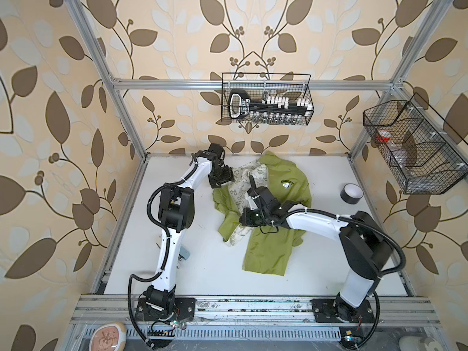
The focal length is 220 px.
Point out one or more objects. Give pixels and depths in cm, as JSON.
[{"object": "black socket set rail", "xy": [267, 109], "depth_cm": 85.8}, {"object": "white round device", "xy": [414, 346], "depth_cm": 63.8}, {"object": "grey tape roll", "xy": [351, 193], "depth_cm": 107.7}, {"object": "aluminium base rail", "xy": [91, 309], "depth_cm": 77.0}]
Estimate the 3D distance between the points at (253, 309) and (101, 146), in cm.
86.9
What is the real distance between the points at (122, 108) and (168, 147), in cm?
30.3
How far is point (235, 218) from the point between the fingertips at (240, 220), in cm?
2.2
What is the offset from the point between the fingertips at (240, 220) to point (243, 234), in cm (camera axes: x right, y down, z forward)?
1.6, 6.4, 2.4
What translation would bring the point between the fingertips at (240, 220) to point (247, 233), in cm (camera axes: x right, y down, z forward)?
3.1, 6.1, 3.5
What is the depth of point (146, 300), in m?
0.663
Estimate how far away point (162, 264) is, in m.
0.649
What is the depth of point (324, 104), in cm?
102.4
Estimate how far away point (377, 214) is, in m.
1.060
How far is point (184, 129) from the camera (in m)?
1.133
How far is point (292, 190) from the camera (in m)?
0.981
